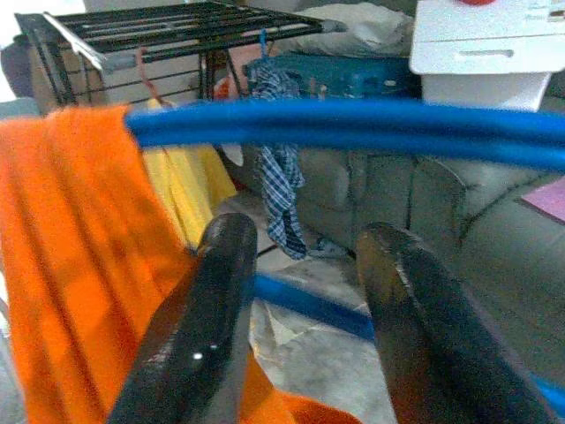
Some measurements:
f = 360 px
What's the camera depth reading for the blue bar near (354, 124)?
In camera coordinates, the blue bar near (354, 124) has a depth of 7.9 centimetres.
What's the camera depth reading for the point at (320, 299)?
In camera coordinates, the point at (320, 299) has a depth of 10.5 centimetres.
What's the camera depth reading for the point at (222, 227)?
In camera coordinates, the point at (222, 227) has a depth of 9.0 centimetres.
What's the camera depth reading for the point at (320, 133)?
In camera coordinates, the point at (320, 133) has a depth of 8.4 centimetres.
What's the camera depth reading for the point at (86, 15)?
In camera coordinates, the point at (86, 15) has a depth of 100.3 centimetres.
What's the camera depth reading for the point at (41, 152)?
In camera coordinates, the point at (41, 152) has a depth of 9.1 centimetres.
